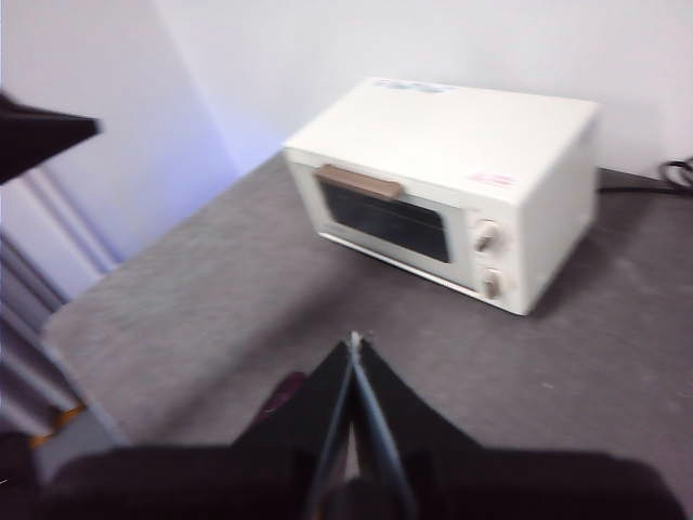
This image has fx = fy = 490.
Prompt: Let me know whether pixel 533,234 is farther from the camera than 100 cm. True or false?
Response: False.

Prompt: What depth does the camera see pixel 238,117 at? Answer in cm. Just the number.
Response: 143.7

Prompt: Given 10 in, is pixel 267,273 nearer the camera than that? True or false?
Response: False.

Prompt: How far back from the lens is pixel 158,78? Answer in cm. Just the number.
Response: 141.5

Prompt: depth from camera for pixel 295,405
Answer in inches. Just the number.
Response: 3.7

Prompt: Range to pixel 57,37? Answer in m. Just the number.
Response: 1.225

